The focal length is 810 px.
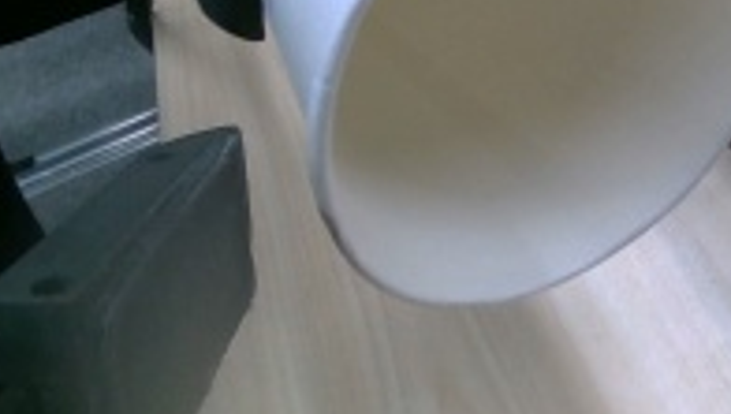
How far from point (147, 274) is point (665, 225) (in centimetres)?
19.1

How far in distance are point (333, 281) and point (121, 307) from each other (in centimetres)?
19.4

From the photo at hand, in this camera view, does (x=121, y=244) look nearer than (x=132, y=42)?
Yes

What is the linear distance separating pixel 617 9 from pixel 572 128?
2.0cm

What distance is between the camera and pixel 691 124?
0.12m

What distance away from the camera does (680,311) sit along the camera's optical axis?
0.686ft

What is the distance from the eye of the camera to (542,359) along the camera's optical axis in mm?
215

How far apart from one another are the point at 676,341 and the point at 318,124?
15.3 cm

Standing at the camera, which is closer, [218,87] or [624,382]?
[624,382]

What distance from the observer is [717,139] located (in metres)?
0.11

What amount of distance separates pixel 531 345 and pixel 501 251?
0.11 metres

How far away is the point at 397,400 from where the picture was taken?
8.76 inches

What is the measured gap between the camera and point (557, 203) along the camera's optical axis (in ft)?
0.40

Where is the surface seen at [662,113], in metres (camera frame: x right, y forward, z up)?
(0.045, 0.119, 0.014)

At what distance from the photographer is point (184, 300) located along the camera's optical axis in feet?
0.24

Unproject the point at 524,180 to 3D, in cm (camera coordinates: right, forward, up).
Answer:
(2.5, 12.6, 0.4)

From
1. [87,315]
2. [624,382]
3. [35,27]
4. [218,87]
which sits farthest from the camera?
[35,27]

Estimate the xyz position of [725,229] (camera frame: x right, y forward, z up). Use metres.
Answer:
(0.102, 0.219, -0.007)

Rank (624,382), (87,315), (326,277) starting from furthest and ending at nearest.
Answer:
1. (326,277)
2. (624,382)
3. (87,315)

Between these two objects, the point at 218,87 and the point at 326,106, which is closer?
the point at 326,106

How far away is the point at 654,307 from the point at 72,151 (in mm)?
1356

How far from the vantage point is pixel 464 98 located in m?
0.14

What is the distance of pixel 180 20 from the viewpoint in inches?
14.78
